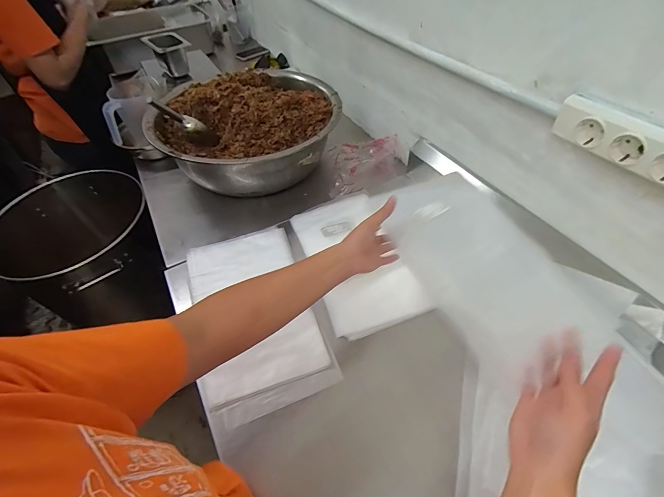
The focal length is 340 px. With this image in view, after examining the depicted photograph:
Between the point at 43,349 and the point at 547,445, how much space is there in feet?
1.40

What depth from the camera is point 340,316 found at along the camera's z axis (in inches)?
24.89

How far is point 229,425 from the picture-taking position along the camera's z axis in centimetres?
53.8

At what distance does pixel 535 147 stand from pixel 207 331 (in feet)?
2.02

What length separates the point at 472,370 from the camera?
0.58m

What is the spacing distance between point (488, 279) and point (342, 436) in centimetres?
35.2

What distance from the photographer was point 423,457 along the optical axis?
514 millimetres

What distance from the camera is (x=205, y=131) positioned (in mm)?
919

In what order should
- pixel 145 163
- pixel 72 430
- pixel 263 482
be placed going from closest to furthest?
pixel 72 430
pixel 263 482
pixel 145 163

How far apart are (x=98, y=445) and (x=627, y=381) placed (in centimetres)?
61.7

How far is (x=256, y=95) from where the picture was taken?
952mm

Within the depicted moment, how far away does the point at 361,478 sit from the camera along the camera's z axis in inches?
20.05

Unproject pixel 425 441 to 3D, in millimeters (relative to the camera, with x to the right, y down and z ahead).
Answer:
(146, 302, 528)

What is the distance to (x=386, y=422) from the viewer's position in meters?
0.55

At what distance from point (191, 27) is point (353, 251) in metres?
1.72

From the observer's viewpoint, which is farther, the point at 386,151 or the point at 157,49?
the point at 157,49

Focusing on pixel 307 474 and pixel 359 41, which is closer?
pixel 307 474

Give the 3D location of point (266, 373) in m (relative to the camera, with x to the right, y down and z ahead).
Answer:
(-0.113, 0.216, 0.584)

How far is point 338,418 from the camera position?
0.56m

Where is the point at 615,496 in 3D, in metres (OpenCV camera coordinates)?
(0.364, 0.319, 0.434)

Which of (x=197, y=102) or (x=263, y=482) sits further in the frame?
(x=197, y=102)

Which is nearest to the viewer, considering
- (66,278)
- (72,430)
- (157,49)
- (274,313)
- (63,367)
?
(72,430)

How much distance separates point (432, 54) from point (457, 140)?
19.2cm
